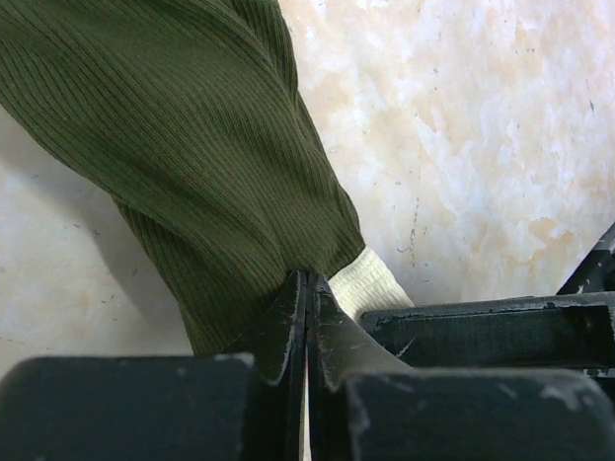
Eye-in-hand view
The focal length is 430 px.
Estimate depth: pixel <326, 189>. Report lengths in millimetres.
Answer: 147 millimetres
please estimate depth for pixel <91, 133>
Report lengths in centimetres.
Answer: 11.1 centimetres
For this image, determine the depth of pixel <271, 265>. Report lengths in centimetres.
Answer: 13.0 centimetres
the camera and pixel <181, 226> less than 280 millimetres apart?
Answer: yes
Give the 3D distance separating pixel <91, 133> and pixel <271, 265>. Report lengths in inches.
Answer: 2.4 inches
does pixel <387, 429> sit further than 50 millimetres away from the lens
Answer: no
